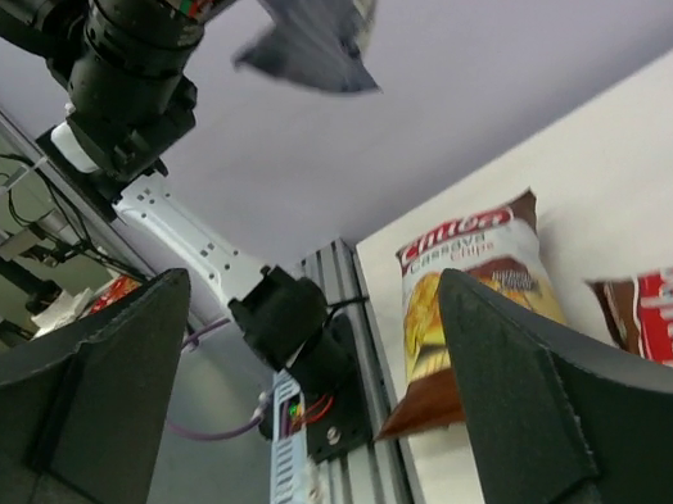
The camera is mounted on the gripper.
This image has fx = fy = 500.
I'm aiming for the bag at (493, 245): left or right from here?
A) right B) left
A

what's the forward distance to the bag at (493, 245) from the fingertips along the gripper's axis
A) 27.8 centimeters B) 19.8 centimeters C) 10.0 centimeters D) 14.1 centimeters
B

